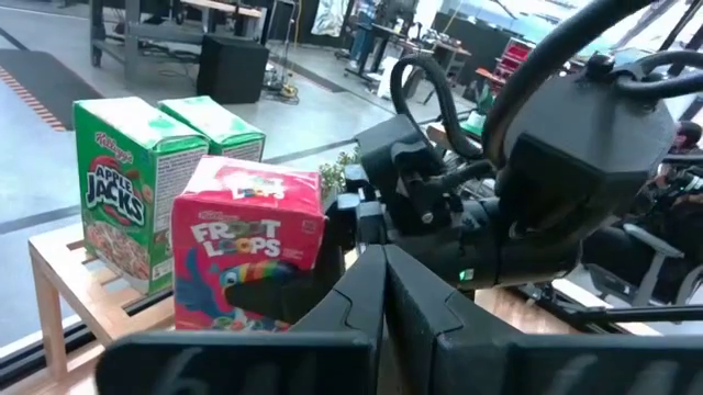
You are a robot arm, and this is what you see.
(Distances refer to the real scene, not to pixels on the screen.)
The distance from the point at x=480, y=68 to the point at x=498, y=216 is 221.6 inches.
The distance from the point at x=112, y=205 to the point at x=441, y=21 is 221.7 inches.
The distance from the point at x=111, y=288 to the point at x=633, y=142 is 12.7 inches.
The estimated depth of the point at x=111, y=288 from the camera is 10.0 inches.
